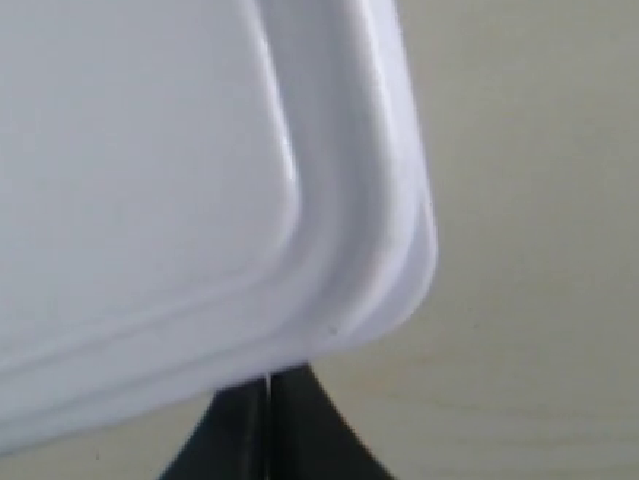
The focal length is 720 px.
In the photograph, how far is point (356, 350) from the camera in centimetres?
16.9

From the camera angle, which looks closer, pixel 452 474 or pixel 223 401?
pixel 223 401

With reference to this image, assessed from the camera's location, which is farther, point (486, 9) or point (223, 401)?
point (486, 9)

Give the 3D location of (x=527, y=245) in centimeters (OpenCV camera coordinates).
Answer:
(4.4, 0.1, 15.8)

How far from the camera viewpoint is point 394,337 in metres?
0.167

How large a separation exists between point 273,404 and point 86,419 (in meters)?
0.100

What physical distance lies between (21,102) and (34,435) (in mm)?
86

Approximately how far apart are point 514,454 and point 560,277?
0.137 feet

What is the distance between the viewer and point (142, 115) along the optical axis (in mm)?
165

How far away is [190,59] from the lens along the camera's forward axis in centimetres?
16.2

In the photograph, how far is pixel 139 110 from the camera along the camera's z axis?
0.542 ft

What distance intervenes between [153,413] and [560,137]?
4.57 inches

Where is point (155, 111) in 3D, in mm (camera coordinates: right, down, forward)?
(-38, -30, 165)

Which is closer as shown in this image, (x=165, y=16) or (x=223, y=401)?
(x=223, y=401)

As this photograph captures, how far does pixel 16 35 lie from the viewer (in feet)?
0.542

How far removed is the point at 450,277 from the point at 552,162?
0.032m

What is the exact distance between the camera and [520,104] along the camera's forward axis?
0.153 m

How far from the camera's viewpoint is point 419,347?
0.166m

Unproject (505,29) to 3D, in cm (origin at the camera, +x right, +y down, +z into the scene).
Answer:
(3.8, -4.3, 15.0)

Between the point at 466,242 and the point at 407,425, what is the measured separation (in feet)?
0.148

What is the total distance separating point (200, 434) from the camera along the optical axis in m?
0.090
